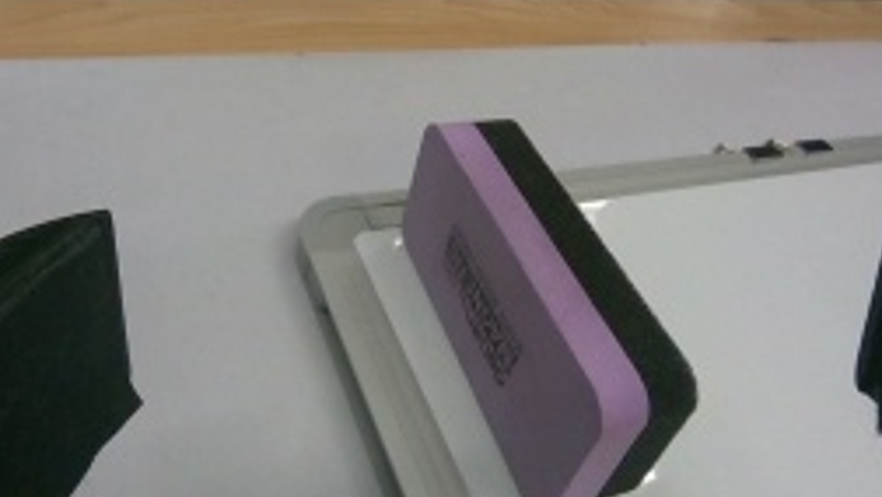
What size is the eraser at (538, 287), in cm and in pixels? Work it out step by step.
Real span ~ 10.8 cm
Edge pixels: (462, 123), (631, 488)
Apparent span = sqrt((631 - 462)**2 + (488 - 123)**2) = 402 px
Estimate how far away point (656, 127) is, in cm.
36.2
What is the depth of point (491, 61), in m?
0.382
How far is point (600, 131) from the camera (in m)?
0.351
